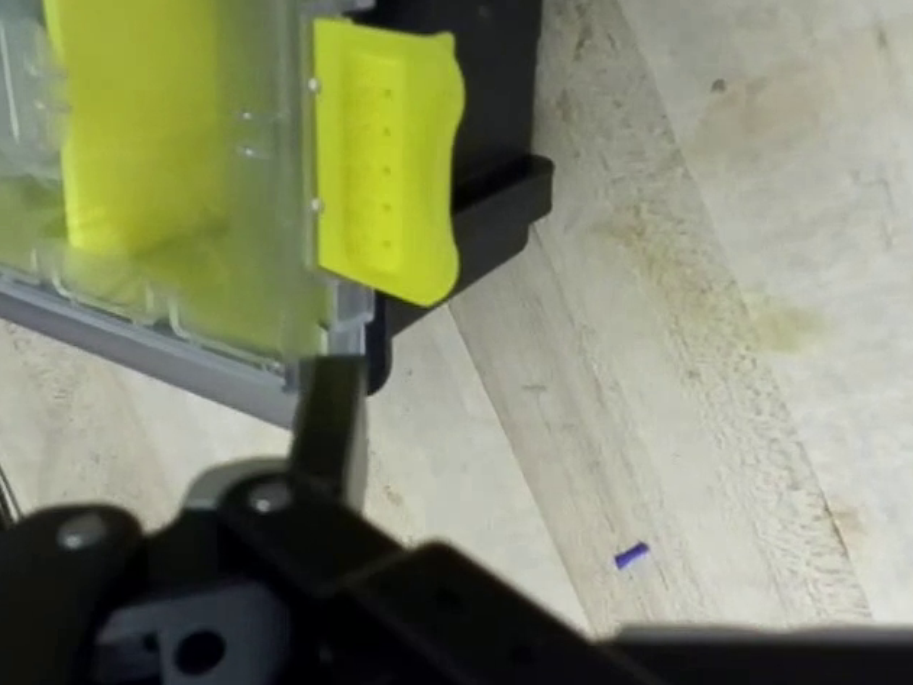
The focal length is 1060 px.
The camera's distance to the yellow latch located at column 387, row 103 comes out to 18.5 cm.
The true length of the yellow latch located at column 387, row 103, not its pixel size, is 4.8 cm.
